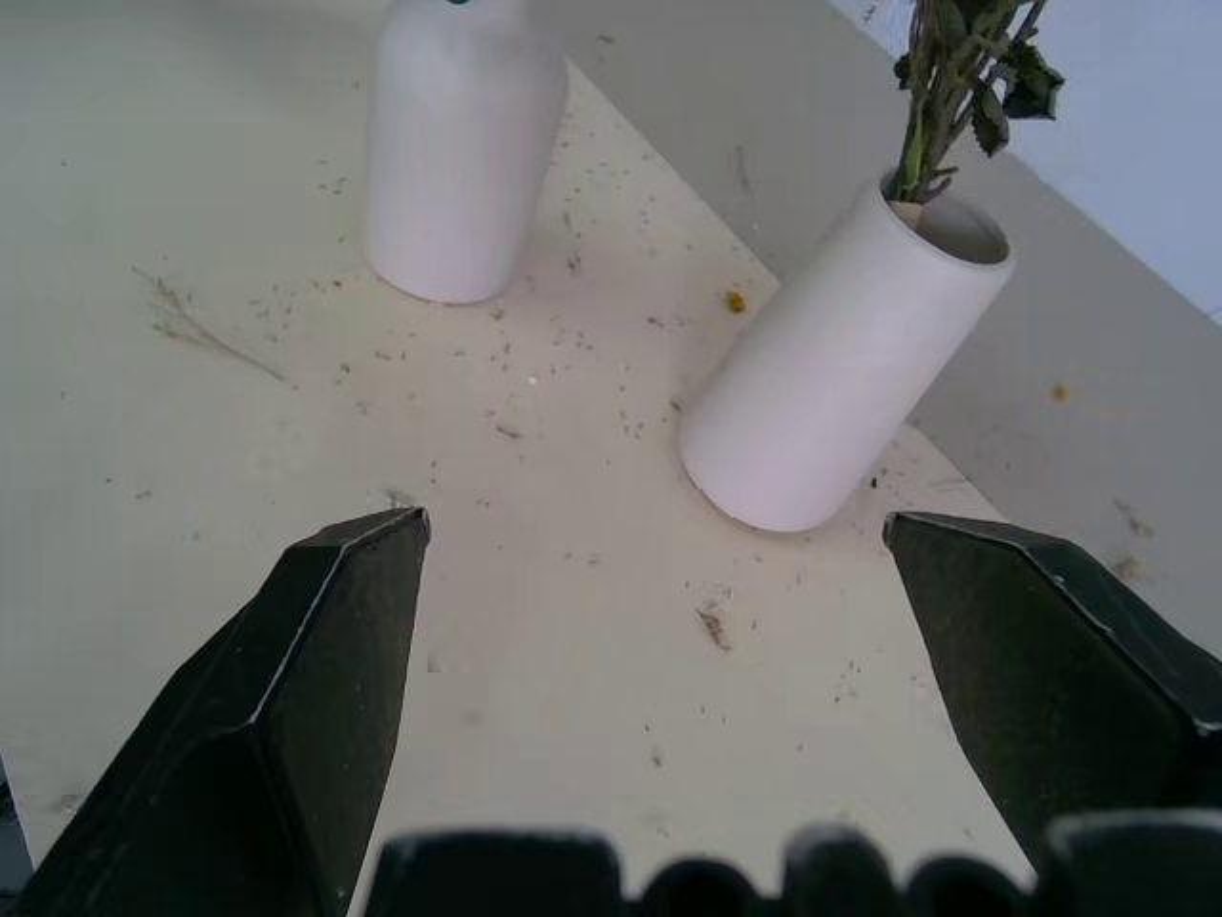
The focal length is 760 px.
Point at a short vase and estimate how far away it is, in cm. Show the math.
Position in the image: (461, 153)
Endpoints: (368, 141), (550, 157)
Size in pixels = sqrt((550 - 368)**2 + (157 - 141)**2) = 183 px
True size ~ 7.4 cm
Distance from the camera = focal length * true size / size in pixels = 760 * 7.4 / 183 = 30.7 cm
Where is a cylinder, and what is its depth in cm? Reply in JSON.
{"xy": [841, 362], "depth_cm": 26.2}
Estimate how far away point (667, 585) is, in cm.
29.6
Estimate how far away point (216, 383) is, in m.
0.284
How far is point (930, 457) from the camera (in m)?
0.398
